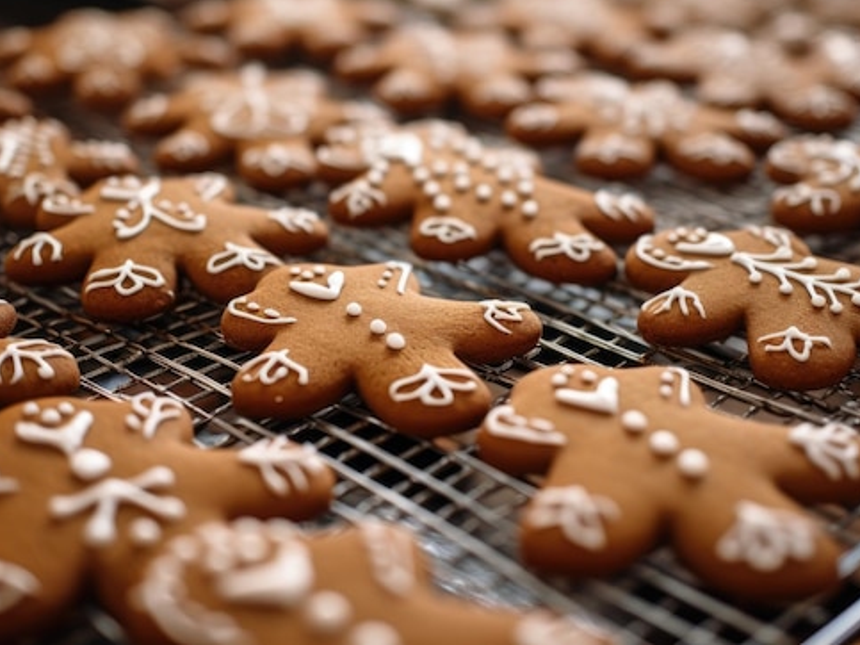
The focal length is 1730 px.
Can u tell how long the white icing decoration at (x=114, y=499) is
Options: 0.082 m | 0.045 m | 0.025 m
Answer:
0.025 m
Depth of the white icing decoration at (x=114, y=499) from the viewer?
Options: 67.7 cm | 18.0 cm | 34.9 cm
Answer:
34.9 cm
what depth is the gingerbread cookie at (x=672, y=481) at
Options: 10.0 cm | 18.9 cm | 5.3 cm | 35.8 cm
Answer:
35.8 cm
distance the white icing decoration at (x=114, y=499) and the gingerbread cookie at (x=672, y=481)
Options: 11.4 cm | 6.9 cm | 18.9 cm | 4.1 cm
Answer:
11.4 cm
